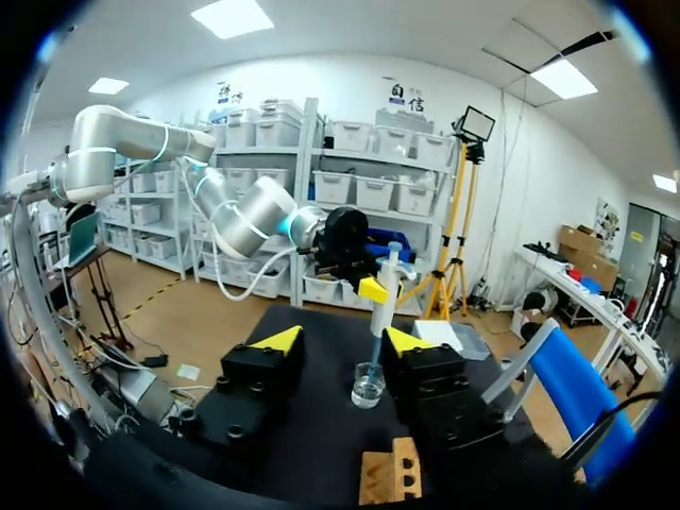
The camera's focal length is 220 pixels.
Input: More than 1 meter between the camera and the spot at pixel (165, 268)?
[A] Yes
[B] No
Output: A
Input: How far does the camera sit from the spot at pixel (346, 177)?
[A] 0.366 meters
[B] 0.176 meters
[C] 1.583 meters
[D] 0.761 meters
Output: C
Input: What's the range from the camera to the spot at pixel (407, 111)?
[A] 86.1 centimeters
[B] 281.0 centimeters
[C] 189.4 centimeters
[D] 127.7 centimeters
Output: C
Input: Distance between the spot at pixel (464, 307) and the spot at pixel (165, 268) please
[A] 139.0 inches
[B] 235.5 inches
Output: A
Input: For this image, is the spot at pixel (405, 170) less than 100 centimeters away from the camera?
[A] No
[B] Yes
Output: A
